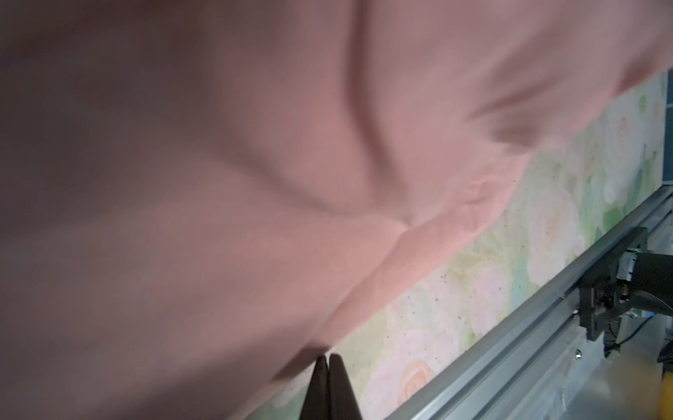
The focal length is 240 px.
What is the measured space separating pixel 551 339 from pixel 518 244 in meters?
0.13

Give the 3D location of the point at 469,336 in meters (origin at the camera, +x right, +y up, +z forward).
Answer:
(0.102, -0.073, 0.169)

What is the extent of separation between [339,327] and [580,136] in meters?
0.30

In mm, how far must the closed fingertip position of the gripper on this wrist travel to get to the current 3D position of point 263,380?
27

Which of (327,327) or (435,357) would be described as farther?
(435,357)

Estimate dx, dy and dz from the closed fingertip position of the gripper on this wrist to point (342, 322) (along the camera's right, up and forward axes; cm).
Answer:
(0.8, 0.8, 2.1)

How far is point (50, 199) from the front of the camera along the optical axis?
0.07m

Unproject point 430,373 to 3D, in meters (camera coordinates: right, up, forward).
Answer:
(0.066, -0.087, 0.151)

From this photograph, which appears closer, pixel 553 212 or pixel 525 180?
pixel 525 180

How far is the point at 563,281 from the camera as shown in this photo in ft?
0.80

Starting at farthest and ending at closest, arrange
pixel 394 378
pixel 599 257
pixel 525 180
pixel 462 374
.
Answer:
pixel 599 257 > pixel 525 180 > pixel 462 374 > pixel 394 378

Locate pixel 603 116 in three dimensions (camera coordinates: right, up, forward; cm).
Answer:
(29.4, 11.2, 25.3)

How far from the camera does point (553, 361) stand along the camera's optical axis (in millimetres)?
244

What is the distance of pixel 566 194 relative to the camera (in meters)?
0.23

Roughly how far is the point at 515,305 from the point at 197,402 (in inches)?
9.25

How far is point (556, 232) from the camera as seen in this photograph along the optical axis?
0.23m

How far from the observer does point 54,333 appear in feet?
0.22

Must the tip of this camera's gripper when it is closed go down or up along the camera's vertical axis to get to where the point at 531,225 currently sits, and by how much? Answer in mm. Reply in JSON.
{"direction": "up", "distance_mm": 53}

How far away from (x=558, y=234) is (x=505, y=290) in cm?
9.9

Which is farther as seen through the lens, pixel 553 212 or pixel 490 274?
pixel 553 212

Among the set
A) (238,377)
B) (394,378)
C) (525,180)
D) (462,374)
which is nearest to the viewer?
(238,377)

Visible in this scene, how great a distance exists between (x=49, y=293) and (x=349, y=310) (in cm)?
10.4

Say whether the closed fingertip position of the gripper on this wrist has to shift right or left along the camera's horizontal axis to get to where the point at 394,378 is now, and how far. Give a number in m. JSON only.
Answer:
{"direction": "right", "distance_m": 0.039}

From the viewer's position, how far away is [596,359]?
1.014ft

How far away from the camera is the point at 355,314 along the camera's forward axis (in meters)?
0.12

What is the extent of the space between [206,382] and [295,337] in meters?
0.04

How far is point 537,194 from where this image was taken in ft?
0.66
